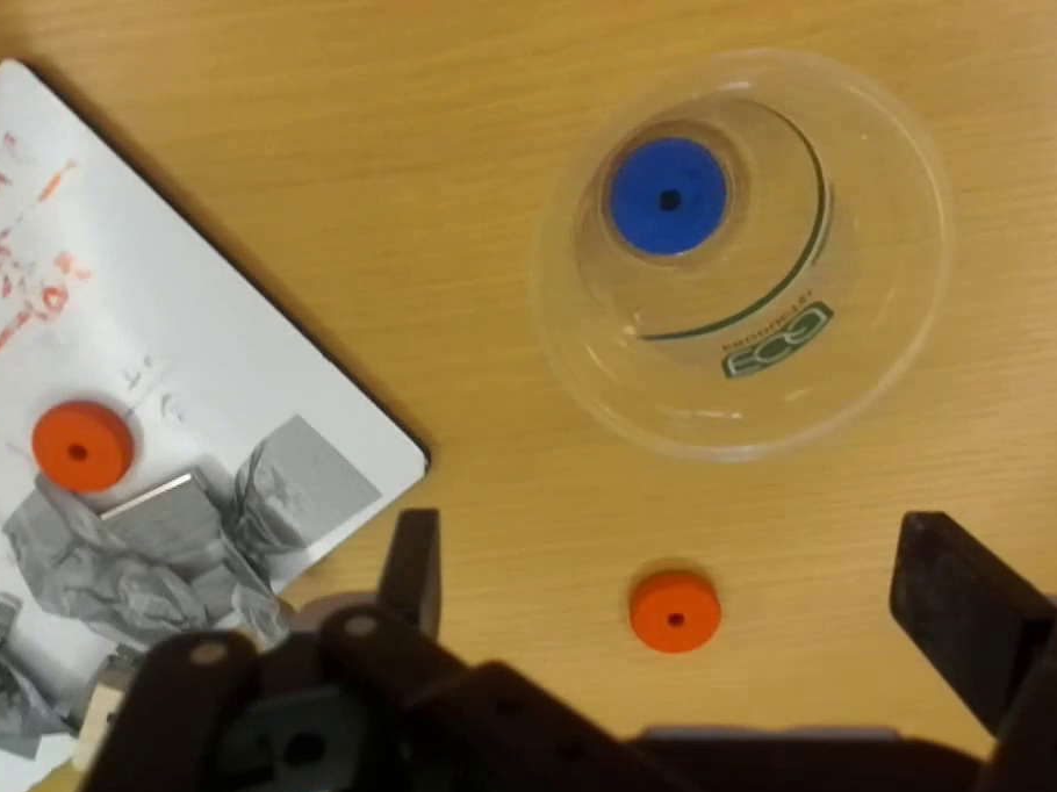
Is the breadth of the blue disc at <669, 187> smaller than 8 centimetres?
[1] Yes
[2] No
1

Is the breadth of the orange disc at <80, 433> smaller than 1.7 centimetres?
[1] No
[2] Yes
1

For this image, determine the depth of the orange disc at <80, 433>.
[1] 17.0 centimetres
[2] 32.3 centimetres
2

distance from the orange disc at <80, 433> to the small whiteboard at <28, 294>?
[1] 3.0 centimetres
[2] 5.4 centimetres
2

